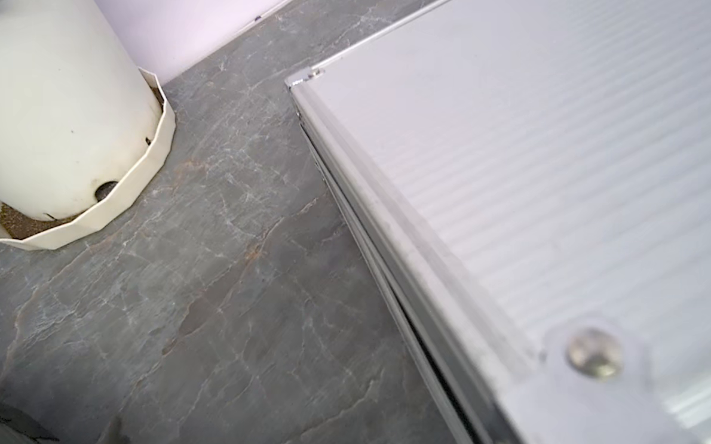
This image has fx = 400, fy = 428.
In the real scene, the spot at (196, 263) and the spot at (408, 95) are separated by 17.6 centimeters, point to point.
The z-distance from the camera to the spot at (196, 263) is 23.8 centimeters.
The spot at (171, 166) has a depth from the camera of 29.0 centimeters.
